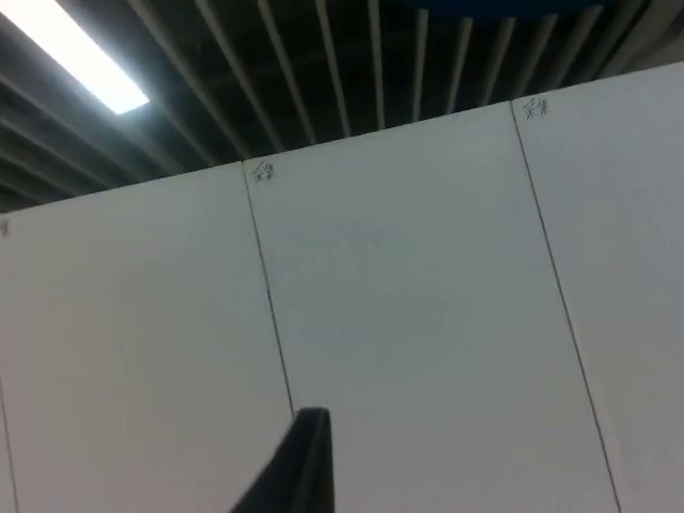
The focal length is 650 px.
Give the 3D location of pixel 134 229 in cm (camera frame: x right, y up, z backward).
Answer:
(-30.3, 5.6, -94.1)

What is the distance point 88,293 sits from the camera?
3.078 ft

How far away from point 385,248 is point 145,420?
1.329 feet

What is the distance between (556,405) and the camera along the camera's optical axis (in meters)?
0.851

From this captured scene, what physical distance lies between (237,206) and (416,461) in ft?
1.389

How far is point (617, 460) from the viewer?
838 millimetres

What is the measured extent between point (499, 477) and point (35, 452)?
2.064ft

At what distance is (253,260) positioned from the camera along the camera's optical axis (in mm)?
913

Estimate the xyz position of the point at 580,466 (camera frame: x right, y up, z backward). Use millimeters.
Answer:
(298, -252, -840)

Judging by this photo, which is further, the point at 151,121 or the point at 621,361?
the point at 151,121

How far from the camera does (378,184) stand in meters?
0.910

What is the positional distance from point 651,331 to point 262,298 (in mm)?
513

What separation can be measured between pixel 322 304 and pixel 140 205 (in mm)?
300

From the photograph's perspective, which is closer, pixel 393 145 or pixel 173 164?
pixel 393 145

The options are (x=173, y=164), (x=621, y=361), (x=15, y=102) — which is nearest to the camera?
(x=621, y=361)

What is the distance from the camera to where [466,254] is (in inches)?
34.89

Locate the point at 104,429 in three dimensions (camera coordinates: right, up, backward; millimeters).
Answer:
(-333, -222, -911)

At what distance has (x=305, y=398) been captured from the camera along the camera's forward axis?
2.894 feet

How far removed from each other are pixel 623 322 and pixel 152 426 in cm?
64.4

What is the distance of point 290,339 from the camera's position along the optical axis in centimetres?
89.4

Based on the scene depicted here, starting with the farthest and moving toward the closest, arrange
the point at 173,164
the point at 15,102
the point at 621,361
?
the point at 173,164 > the point at 15,102 > the point at 621,361

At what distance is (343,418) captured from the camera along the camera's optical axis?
2.869 ft

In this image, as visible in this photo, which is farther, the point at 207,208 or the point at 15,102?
the point at 15,102
